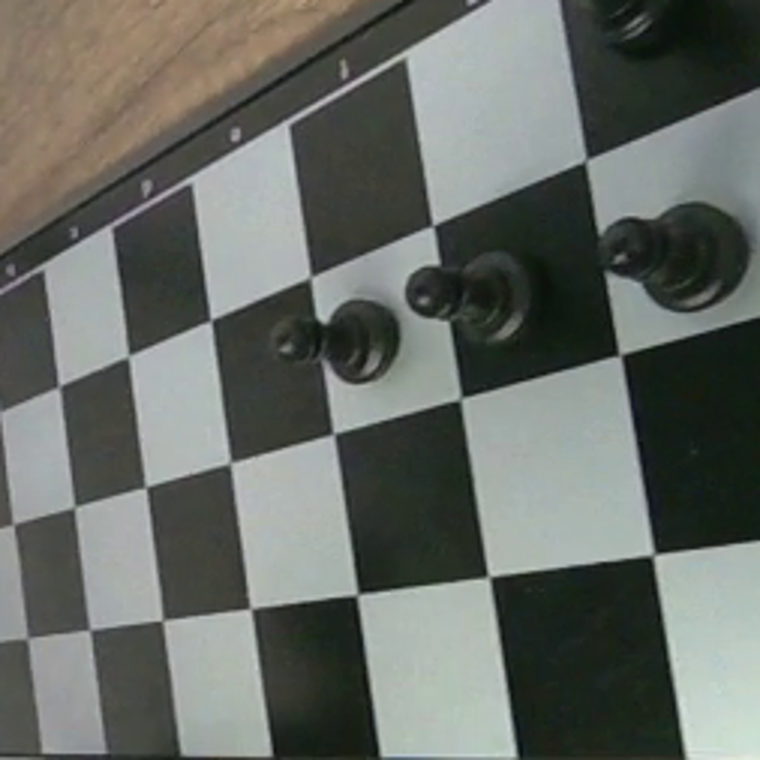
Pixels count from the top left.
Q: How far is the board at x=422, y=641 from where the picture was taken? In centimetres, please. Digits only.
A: 21.7
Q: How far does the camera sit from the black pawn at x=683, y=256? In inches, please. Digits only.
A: 6.4
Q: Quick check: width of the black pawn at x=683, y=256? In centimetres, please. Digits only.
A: 1.5
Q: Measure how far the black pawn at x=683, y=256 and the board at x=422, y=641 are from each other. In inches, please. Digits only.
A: 3.3
